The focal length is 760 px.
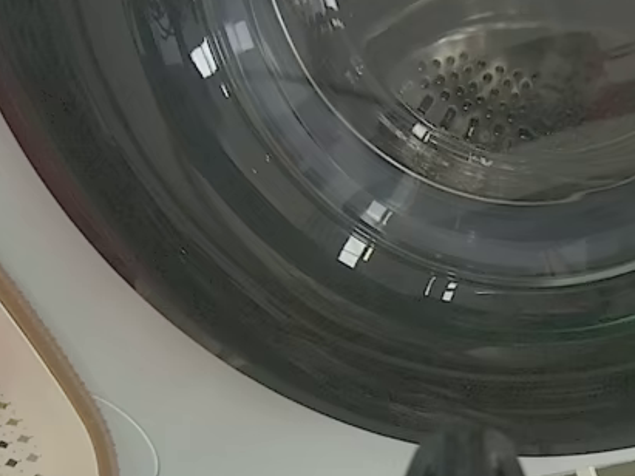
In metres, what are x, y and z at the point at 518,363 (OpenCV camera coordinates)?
(0.121, 0.075, 0.443)

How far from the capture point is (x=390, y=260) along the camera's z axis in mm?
464

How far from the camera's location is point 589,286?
0.435 m

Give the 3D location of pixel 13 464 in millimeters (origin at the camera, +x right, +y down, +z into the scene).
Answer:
(-201, 152, 535)

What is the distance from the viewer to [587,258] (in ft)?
1.427

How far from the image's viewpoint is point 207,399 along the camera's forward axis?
52.5cm

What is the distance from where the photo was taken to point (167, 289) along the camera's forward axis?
1.459ft

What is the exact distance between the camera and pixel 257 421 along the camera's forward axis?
0.518 metres

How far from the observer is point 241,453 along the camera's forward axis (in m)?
0.533

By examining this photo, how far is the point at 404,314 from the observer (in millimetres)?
458

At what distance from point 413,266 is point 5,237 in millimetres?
257

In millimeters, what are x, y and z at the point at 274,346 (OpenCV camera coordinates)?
(-24, 63, 443)

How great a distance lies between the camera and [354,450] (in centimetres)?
50.1
